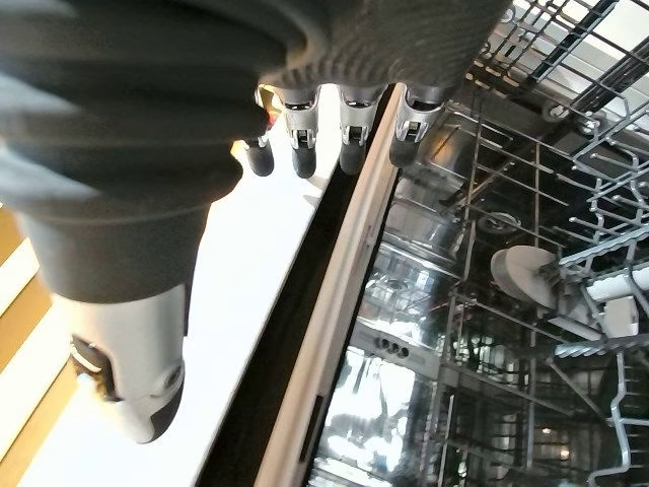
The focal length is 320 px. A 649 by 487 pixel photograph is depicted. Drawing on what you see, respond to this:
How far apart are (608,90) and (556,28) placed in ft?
0.316

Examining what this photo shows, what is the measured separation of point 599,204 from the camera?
0.299 metres

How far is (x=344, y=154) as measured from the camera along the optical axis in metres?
0.168

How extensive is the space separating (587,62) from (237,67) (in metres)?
0.438

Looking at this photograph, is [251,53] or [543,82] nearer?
[251,53]

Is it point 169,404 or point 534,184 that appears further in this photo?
point 534,184

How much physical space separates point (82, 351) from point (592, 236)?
368mm

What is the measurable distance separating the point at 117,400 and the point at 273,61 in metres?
0.076

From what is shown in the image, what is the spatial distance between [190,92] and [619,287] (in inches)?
12.35

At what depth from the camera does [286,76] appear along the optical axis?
0.236ft

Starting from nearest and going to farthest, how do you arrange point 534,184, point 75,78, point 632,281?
point 75,78 → point 632,281 → point 534,184

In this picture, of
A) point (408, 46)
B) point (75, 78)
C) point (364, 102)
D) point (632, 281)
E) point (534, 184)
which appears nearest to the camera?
point (75, 78)

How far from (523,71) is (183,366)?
0.443 m

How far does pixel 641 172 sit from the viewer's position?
273mm

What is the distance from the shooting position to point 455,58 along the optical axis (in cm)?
7.4

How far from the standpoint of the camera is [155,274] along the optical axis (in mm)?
59

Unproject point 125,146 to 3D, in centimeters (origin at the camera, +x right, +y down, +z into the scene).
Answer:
(-2.7, -1.7, 4.6)

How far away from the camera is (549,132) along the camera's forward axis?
15.01 inches

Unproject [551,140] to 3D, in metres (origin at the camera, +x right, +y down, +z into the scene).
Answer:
(0.281, -0.142, 0.374)

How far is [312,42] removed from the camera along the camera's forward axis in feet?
0.198

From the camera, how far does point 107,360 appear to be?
0.212ft

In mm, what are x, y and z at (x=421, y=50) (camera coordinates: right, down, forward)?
(24, -46, 69)

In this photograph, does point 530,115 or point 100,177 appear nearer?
point 100,177
